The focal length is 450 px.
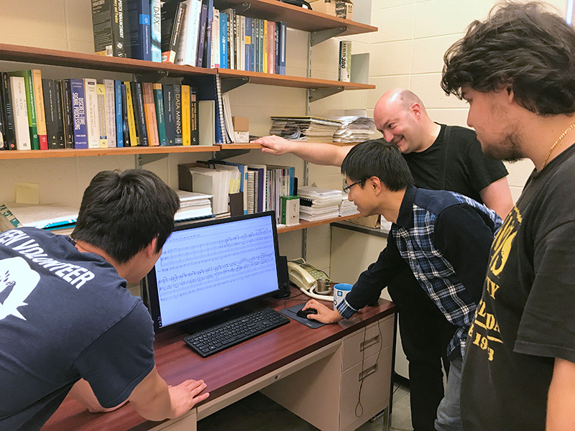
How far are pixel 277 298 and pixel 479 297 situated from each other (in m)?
1.05

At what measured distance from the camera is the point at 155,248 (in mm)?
1159

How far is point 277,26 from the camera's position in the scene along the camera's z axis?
2252mm

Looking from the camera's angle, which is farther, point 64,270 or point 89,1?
point 89,1

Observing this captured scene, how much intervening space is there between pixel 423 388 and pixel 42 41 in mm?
2198

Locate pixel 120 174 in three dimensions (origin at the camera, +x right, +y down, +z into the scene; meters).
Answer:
(-0.45, -0.11, 1.20)

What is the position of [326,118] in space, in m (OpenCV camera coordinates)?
(0.22, -0.54, 2.51)

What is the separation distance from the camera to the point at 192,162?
2.23 m

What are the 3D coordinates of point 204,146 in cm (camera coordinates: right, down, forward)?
(-36, -30, 193)

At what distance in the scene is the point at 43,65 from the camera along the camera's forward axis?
1.69 metres

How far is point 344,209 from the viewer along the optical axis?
2711 millimetres

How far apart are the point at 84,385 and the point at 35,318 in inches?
20.0

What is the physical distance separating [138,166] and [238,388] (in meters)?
1.09

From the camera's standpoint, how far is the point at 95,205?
1.10 metres

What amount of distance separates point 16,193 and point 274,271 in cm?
114

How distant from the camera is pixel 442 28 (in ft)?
8.99

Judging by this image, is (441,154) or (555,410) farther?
(441,154)

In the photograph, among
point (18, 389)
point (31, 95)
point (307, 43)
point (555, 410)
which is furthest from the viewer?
point (307, 43)

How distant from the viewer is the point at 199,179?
2.09 meters

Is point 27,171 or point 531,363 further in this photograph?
point 27,171

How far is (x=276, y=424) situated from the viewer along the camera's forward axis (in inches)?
97.3

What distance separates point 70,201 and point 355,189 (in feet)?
3.89

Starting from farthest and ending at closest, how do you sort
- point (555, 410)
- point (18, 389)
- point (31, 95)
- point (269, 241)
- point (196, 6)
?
point (269, 241) > point (196, 6) > point (31, 95) > point (18, 389) > point (555, 410)
